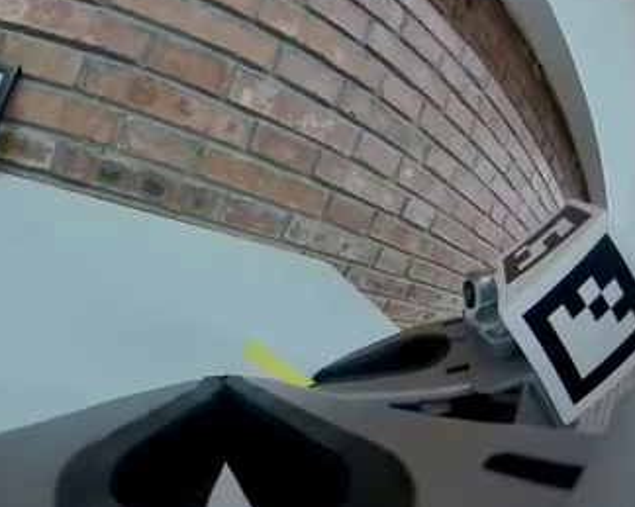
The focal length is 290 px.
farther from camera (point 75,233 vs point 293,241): point 293,241
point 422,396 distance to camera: 5.8 inches
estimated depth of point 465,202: 29.4 inches
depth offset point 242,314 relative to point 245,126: -4.1 inches
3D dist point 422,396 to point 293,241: 15.6 inches
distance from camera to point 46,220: 8.3 inches
